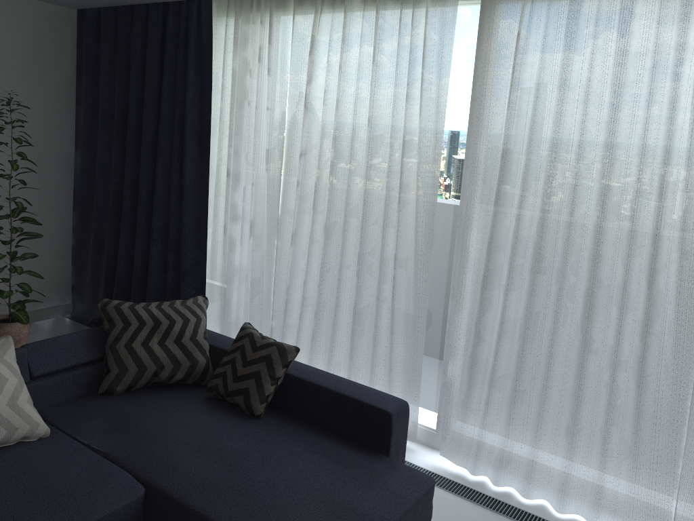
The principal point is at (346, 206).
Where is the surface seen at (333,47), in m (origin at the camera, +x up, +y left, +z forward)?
(0.95, 0.08, 3.58)

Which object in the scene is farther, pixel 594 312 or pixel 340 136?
pixel 340 136

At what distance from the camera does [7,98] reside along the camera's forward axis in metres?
4.06

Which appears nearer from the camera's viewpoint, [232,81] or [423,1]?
[423,1]

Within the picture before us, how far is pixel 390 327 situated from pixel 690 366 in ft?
4.97

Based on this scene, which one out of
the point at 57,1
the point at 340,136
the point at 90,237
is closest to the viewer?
the point at 340,136

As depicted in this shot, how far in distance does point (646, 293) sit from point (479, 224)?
83 cm

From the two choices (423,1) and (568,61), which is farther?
(423,1)

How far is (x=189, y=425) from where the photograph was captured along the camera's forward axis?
2.75 m

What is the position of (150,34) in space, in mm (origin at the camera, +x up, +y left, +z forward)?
(1256, 1432, 4356)

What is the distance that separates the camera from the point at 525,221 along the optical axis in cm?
294

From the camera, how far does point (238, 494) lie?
2.31 m

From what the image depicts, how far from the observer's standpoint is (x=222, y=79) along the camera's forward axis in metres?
4.08

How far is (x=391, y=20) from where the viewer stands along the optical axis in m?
3.37

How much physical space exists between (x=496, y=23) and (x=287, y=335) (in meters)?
2.26

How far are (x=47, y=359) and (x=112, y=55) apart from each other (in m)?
2.62

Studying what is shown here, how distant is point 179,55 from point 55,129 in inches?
55.4

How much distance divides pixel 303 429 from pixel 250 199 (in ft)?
5.51

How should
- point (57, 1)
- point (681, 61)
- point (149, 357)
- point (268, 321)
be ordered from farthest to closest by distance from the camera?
point (57, 1) → point (268, 321) → point (149, 357) → point (681, 61)

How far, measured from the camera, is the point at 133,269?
15.0ft

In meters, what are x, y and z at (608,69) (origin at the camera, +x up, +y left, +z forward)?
(0.62, -1.19, 2.72)

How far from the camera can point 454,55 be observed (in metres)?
3.25

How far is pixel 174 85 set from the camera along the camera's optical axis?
4288mm
